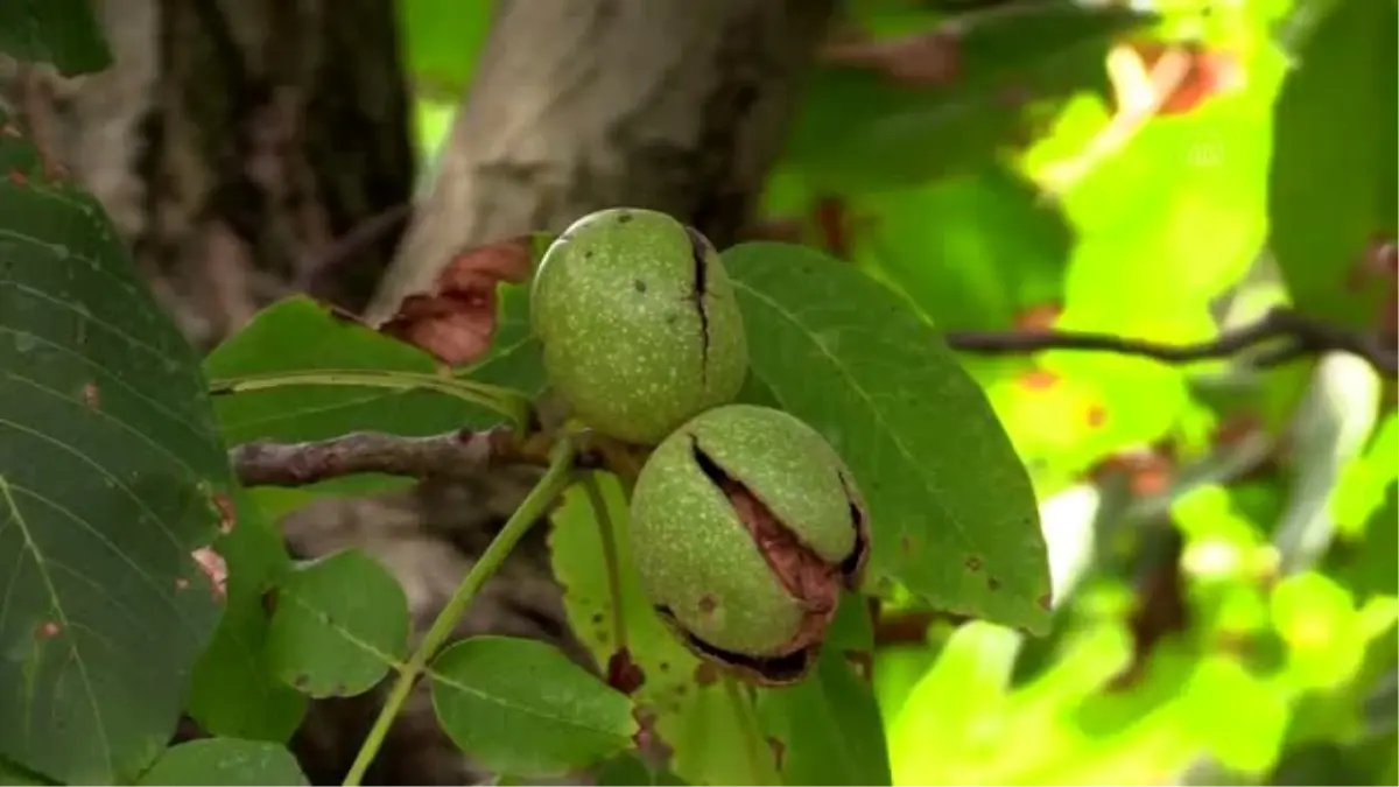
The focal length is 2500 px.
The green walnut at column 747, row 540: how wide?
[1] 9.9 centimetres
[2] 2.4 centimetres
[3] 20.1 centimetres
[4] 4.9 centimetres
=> 4
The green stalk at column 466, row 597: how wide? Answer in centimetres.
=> 0.3 centimetres
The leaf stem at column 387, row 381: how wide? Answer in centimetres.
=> 0.3 centimetres
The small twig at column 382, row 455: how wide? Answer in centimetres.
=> 0.7 centimetres
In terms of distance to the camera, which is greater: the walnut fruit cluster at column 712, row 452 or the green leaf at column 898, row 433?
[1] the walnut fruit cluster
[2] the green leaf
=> 2
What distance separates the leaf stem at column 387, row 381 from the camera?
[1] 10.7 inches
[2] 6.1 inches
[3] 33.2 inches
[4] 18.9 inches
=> 4
